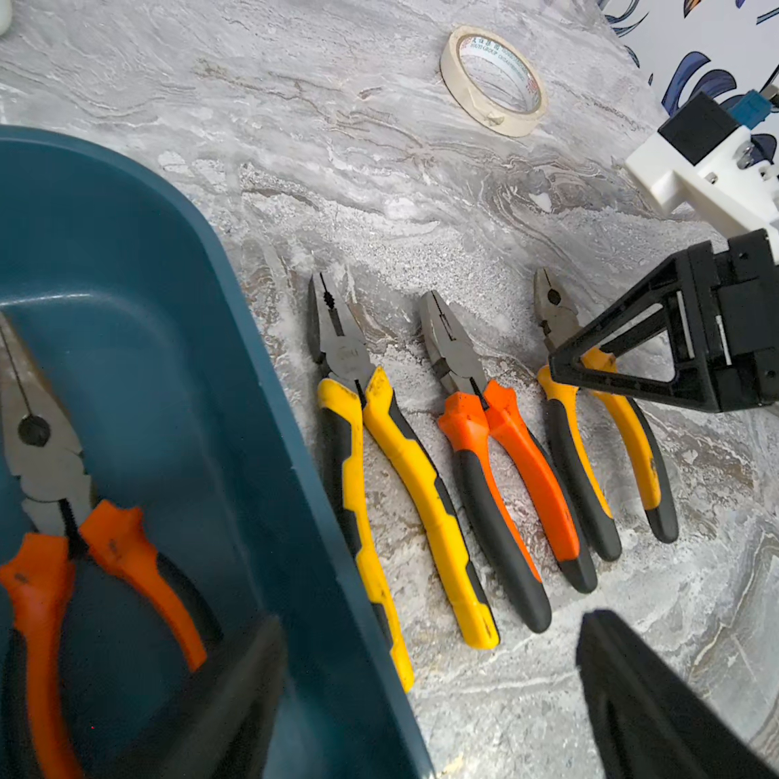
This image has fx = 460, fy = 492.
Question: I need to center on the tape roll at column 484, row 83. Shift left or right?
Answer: Right.

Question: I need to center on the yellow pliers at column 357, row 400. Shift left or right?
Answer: Left.

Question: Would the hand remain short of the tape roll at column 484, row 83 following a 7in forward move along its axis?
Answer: Yes.

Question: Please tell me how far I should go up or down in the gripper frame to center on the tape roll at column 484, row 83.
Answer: 125mm up.

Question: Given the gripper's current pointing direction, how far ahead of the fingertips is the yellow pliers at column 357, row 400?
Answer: 114mm.

